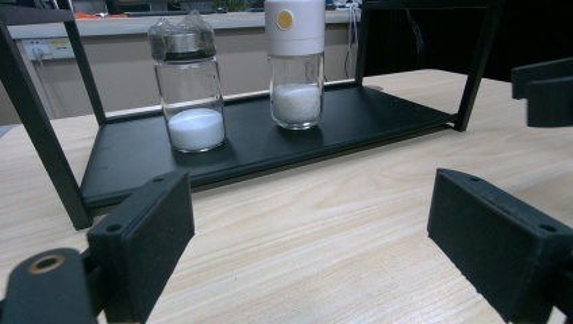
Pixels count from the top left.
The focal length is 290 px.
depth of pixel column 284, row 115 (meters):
0.32
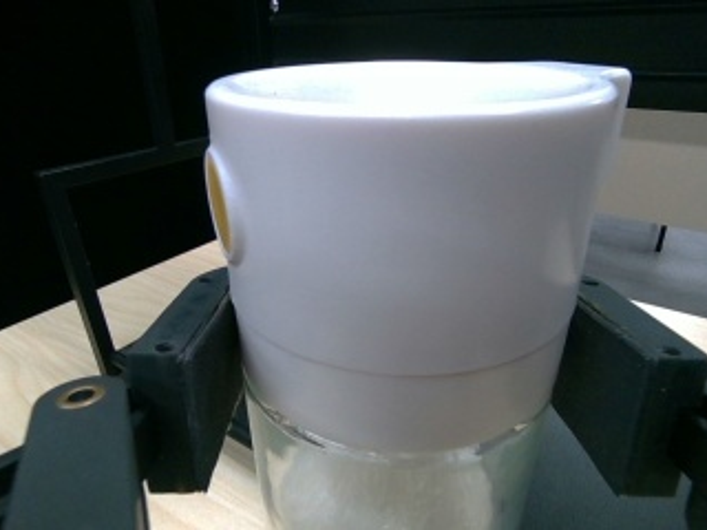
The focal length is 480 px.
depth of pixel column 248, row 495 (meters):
0.23
